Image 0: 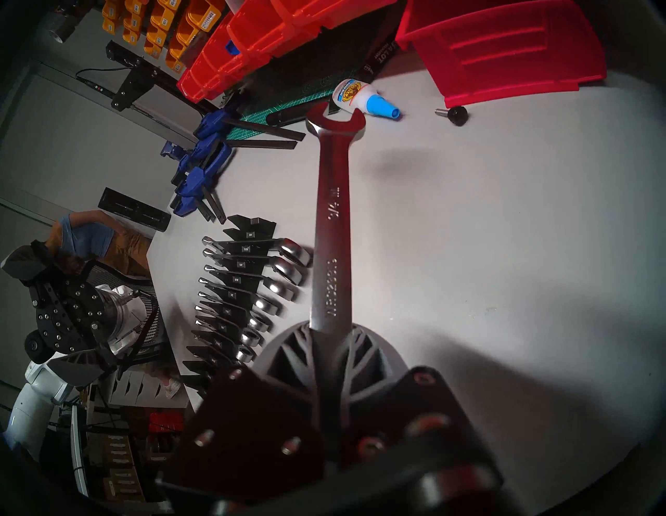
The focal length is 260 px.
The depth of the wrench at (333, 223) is 0.121 m.
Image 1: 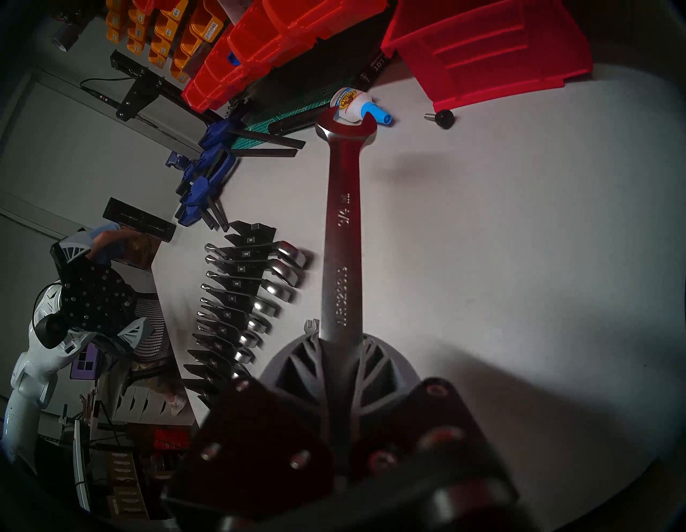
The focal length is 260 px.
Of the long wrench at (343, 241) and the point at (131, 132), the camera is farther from the point at (131, 132).
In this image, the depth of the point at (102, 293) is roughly 0.260 m.
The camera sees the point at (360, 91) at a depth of 0.277 m.
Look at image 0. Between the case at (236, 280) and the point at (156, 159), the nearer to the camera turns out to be the case at (236, 280).
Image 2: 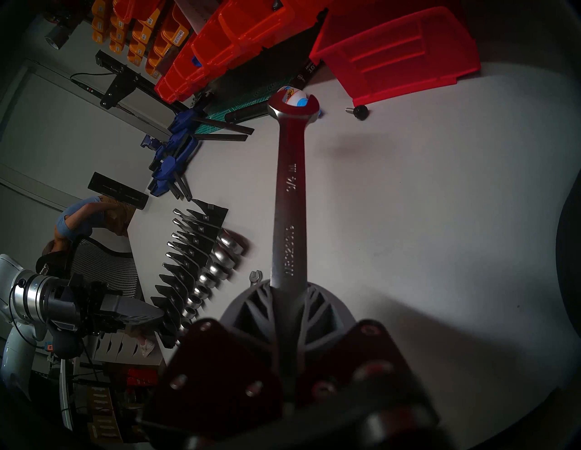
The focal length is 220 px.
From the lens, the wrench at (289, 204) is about 0.118 m away.
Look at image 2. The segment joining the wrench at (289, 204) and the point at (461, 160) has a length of 0.132 m.
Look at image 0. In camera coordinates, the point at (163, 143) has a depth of 1.933 m.
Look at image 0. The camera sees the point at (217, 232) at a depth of 0.433 m.
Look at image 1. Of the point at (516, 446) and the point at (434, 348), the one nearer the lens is the point at (516, 446).
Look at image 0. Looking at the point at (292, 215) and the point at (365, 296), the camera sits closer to the point at (365, 296).
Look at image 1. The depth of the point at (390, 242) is 0.202 m.
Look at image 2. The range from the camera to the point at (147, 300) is 0.442 m.
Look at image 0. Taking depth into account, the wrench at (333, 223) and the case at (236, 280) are 0.201 m apart.
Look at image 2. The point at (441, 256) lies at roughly 0.133 m from the camera.
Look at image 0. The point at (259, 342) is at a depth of 0.261 m.
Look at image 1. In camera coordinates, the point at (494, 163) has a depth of 0.165 m.
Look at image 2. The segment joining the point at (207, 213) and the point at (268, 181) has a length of 0.113 m.
